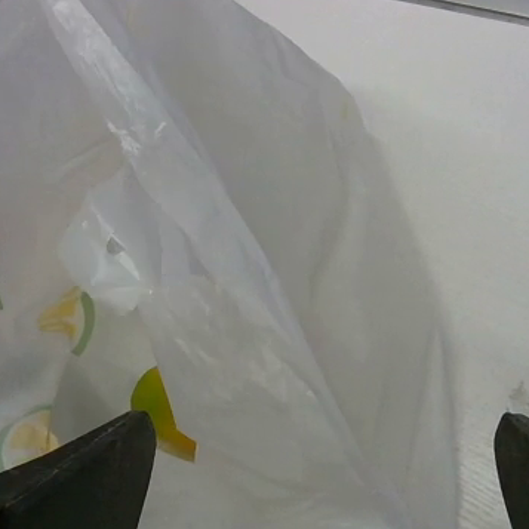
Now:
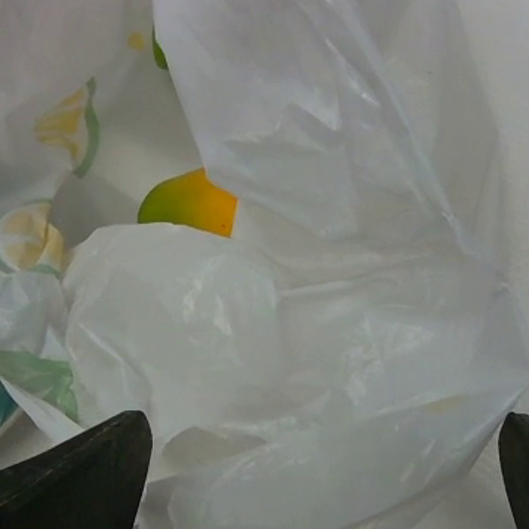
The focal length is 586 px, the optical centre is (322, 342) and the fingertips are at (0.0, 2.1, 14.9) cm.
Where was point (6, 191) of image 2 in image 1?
[13, 387]
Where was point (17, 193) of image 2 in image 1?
[22, 390]
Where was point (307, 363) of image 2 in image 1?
out of view
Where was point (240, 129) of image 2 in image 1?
[203, 394]
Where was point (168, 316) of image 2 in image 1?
out of view
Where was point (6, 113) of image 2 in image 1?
[14, 314]
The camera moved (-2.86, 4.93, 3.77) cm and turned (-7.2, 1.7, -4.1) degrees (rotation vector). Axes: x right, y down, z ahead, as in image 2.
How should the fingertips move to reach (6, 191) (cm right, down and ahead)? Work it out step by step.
Match in image 1: (13, 387)
Lens distortion: small
With the camera's turn undone = (13, 387) rotated by (7.2, -1.7, 4.1) degrees = (-10, 290)
Parallax in y = 290 - 191 = 99 px
Pixels from centre = 290 - 342 = -52 px
Depth = (focal length * move down - pixels from centre * move ahead) / parallax = (586 * 4.93 - (-52) * 3.77) / 99 = (2888.98 - (-196.04)) / 99 = 3085.02 / 99 = 31.2 cm
Right of the camera: about -17.0 cm
Down from the camera: about -8.1 cm
From the fingertips = (right, down, depth) - fingertips = (-17.0, -8.1, 31.2) - (0.0, 2.1, 14.9) = (-17.0, -10.2, 16.3) cm
Between the fingers? no
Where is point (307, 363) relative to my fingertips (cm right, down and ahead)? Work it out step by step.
Match in image 1: out of view, so can't triangulate
Depth: about 17.7 cm
Right of the camera = (x - centre x) * depth / focal length = (307 - 322) * 17.7 / 586 = -0.5 cm
Down from the camera = (y - centre y) * depth / focal length = (363 - 342) * 17.7 / 586 = 0.6 cm
From the fingertips = (right, down, depth) - fingertips = (-0.5, 0.6, 17.7) - (0.0, 2.1, 14.9) = (-0.5, -1.5, 2.8) cm
Between the fingers? no
